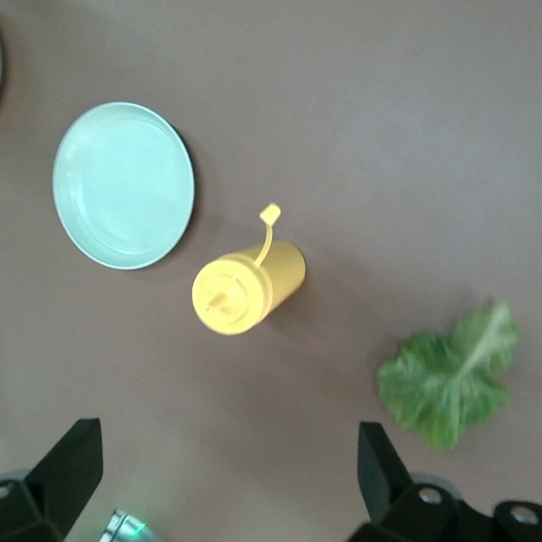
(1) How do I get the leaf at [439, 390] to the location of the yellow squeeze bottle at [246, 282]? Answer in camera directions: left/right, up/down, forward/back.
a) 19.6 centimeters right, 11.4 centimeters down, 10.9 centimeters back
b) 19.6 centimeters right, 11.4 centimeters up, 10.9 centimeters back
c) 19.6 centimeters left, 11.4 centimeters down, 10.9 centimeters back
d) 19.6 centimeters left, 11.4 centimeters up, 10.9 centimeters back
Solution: d)
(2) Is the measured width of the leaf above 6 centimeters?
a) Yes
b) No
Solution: a)
